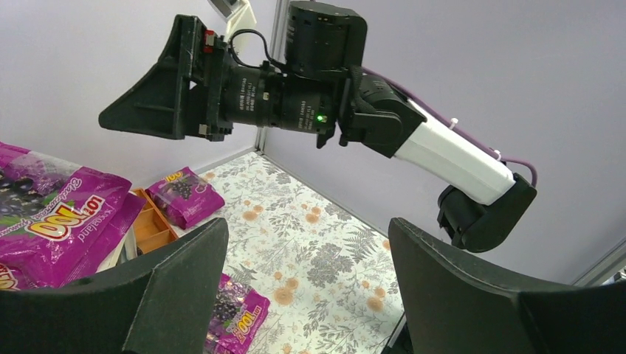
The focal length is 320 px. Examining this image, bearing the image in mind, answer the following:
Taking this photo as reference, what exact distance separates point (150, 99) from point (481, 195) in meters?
0.391

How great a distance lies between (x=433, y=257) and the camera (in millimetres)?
95

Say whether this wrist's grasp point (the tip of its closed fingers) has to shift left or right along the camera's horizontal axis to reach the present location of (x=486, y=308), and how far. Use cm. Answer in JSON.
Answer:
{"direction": "right", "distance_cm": 3.9}

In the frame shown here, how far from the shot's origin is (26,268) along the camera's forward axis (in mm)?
238

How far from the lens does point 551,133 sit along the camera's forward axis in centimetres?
67.5

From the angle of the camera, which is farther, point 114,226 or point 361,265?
point 361,265

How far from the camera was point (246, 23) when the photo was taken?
1.070ft

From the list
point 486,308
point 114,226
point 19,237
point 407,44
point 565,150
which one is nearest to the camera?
point 486,308

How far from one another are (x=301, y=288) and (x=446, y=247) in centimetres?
68.5

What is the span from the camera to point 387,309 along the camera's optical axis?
75.0 centimetres

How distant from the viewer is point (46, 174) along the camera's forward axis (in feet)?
0.991

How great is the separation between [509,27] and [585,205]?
420mm

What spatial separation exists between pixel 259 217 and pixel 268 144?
0.388 m

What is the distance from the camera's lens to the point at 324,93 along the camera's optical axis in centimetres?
30.0

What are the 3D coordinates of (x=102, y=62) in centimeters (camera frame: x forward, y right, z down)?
(64.2, -43.3, -24.2)

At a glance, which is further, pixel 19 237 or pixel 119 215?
pixel 119 215

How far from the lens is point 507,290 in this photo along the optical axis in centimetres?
6.2

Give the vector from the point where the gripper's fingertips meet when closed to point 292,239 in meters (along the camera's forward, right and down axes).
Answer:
(0.712, -0.057, 0.140)

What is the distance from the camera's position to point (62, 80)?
599 mm

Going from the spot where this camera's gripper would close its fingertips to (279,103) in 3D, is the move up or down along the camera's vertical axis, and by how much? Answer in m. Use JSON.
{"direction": "up", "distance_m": 0.092}

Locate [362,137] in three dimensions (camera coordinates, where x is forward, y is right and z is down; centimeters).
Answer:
(31.2, 4.7, -4.2)

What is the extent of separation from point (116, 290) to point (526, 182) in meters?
0.452

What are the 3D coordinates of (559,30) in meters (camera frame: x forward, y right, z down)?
(0.607, 0.475, -0.290)

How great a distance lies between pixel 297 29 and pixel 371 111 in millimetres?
99

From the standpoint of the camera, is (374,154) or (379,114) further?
(374,154)

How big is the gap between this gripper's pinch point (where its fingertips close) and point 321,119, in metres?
0.175

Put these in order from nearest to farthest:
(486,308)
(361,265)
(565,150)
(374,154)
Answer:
(486,308) → (565,150) → (361,265) → (374,154)
